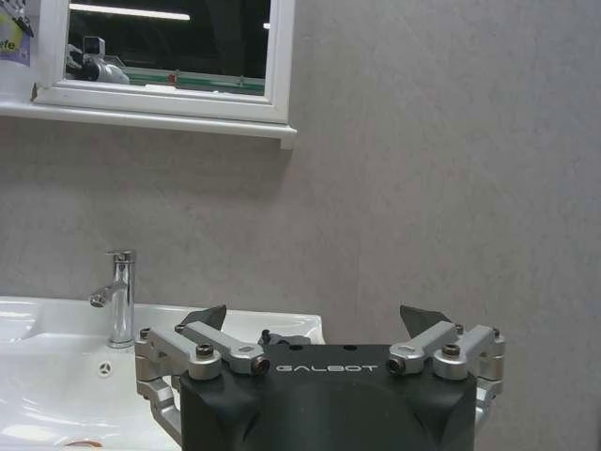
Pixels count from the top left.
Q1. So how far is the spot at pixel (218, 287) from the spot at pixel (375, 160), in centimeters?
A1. 44.2

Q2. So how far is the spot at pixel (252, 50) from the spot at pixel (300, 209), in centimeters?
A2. 33.5

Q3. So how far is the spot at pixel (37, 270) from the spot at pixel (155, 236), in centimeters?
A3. 25.7

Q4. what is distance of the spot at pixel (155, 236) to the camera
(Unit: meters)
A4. 0.778

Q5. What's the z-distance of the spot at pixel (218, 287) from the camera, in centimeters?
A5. 78.6

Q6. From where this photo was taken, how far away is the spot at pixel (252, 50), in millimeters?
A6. 718

